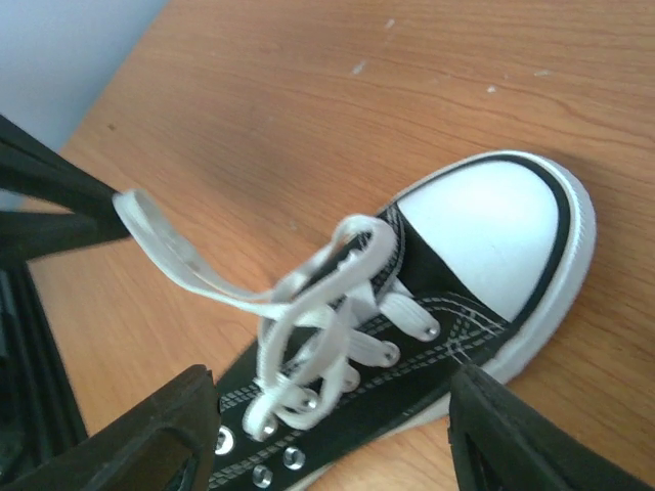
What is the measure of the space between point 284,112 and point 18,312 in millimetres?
347

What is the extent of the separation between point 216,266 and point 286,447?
15.8cm

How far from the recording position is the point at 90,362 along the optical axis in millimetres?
314

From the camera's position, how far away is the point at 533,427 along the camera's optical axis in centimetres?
6.2

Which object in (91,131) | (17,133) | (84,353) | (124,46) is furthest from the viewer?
(124,46)

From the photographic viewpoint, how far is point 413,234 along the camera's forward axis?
158 mm

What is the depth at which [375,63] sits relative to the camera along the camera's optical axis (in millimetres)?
273

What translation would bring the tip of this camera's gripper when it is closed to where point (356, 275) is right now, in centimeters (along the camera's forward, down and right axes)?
(5.0, -2.3, 0.9)

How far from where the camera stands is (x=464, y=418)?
0.269 ft

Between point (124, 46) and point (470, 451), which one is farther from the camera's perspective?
point (124, 46)

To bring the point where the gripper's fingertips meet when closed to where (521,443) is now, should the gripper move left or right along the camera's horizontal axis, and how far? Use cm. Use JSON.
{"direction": "right", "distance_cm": 2.7}

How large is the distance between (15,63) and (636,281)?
0.684m

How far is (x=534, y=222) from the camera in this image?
13.5 centimetres

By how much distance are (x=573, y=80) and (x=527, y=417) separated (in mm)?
188

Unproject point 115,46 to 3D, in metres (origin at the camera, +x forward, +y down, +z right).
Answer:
(0.576, -0.288, -0.309)

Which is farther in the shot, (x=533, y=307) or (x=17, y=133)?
(x=17, y=133)

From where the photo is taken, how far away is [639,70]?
178 mm

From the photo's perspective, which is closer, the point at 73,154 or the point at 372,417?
the point at 372,417

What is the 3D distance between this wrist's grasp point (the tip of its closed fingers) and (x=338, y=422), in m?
0.060

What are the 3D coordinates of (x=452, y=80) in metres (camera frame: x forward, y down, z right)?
(0.231, -0.095, 0.072)

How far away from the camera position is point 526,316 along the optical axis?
0.435ft

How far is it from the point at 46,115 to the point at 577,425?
2.246 ft

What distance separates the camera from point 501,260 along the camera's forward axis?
136mm

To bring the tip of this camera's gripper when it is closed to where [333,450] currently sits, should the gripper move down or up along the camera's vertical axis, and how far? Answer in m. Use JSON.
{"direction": "down", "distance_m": 0.043}

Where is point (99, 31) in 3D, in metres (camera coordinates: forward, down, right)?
(0.557, -0.300, -0.321)

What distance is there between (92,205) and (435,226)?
14.0cm

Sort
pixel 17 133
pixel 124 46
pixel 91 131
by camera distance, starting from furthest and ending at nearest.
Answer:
pixel 124 46 > pixel 91 131 > pixel 17 133
